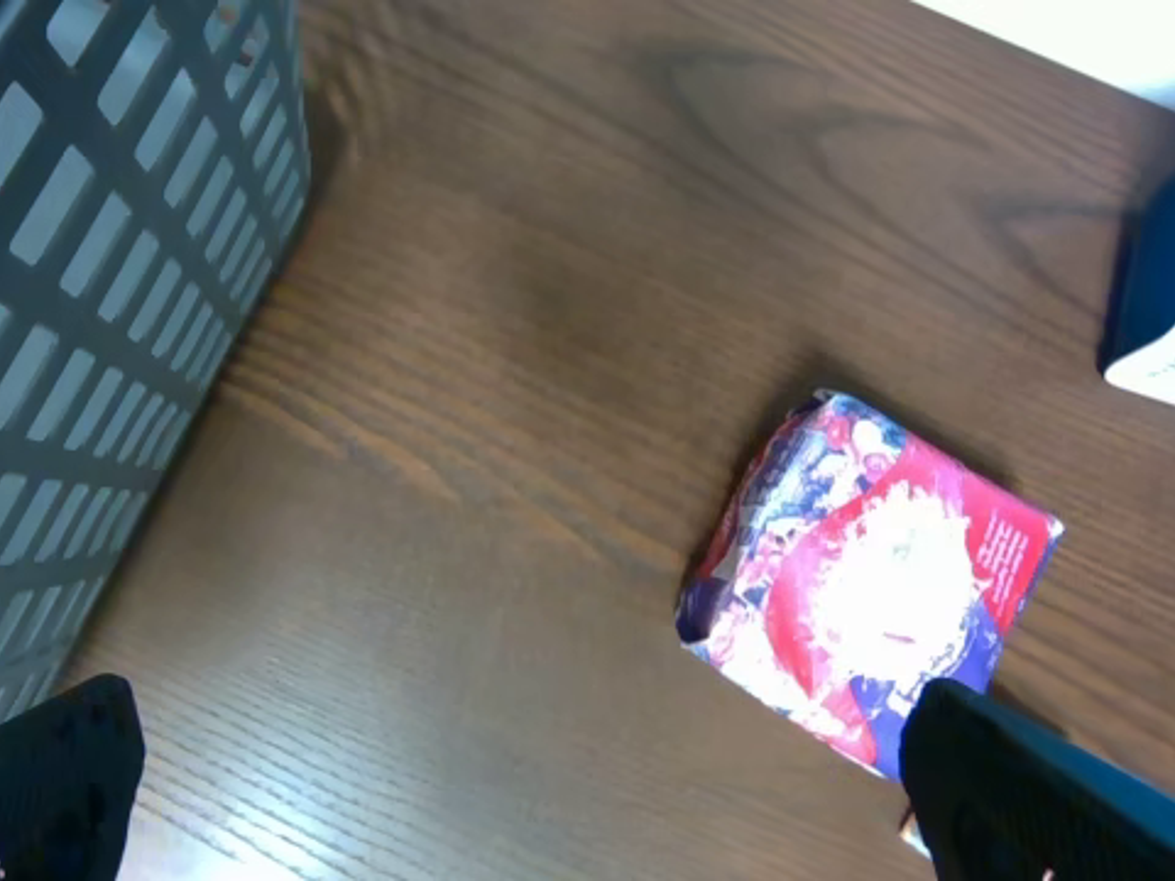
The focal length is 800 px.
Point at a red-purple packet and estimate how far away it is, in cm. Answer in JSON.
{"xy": [865, 578], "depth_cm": 32.2}
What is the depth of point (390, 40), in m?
0.42
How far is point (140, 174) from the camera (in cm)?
20.1
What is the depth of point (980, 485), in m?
0.34
